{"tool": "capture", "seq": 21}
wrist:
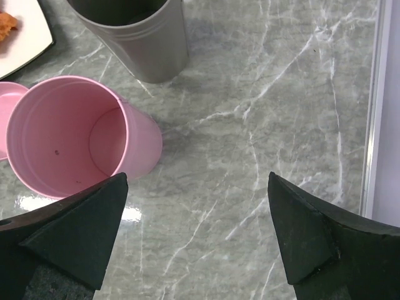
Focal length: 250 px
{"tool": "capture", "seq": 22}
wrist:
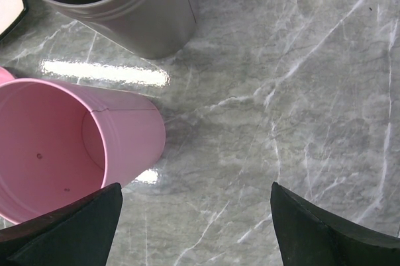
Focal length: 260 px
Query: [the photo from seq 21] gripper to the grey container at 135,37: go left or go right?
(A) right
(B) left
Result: B
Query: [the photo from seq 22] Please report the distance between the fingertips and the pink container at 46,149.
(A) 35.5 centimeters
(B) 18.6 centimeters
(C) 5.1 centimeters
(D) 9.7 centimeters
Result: B
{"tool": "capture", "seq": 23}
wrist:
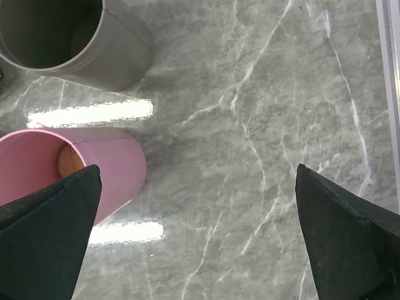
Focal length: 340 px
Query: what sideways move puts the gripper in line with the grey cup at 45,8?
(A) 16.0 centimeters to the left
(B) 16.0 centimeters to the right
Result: A
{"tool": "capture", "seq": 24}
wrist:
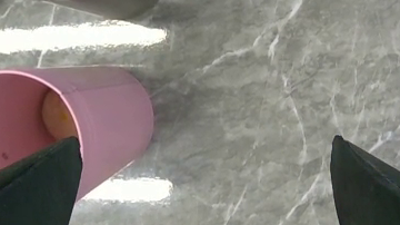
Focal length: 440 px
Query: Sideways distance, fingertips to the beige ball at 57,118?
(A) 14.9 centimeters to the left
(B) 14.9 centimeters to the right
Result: A
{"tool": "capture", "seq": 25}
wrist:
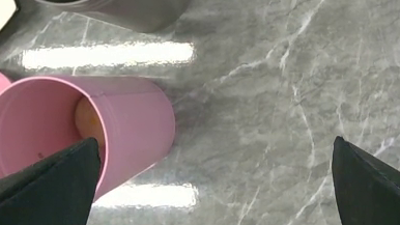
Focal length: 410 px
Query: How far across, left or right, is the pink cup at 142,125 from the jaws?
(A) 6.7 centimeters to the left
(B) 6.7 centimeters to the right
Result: A
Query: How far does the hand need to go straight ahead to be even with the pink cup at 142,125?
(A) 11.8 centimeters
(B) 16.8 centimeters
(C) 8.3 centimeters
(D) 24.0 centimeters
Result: A
